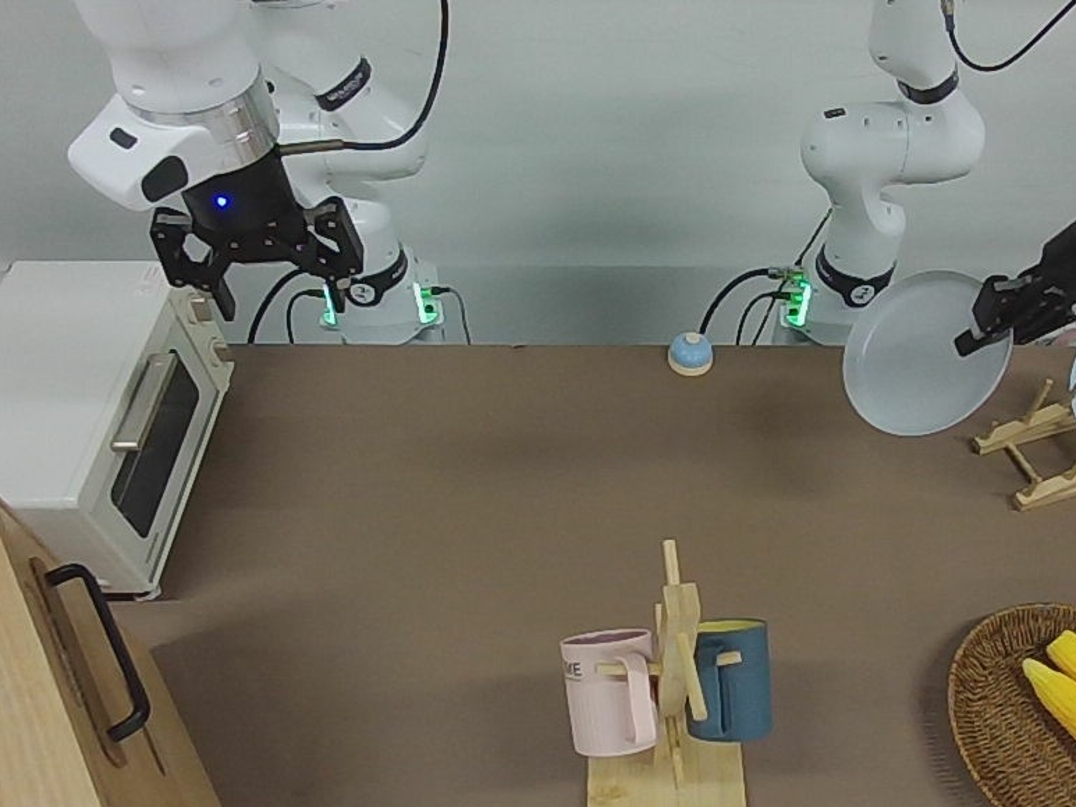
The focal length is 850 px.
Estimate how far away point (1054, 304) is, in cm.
84.2
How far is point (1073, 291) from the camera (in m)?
0.794
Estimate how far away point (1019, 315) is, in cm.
84.4
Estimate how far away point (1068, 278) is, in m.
0.790
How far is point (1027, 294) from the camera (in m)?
0.821
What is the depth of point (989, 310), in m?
0.834
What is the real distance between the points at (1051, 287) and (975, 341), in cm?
9.5
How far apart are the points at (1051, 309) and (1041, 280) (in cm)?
4.9
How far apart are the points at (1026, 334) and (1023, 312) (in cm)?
5.9
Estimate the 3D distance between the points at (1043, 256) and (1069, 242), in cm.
2.6
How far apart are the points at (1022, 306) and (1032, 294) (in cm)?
2.0
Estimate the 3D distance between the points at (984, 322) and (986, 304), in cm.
1.9
